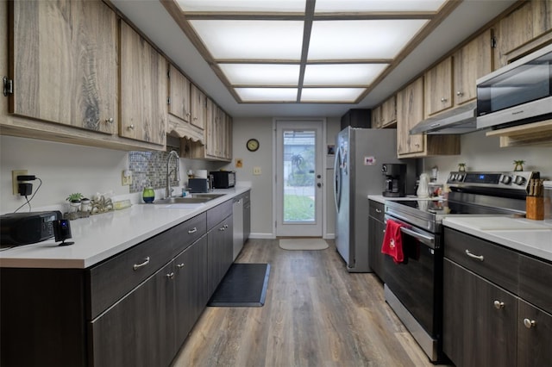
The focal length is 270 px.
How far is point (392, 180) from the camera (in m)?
2.947
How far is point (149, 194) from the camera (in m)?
2.279
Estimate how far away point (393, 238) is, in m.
2.082
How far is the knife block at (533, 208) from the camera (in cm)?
147.1
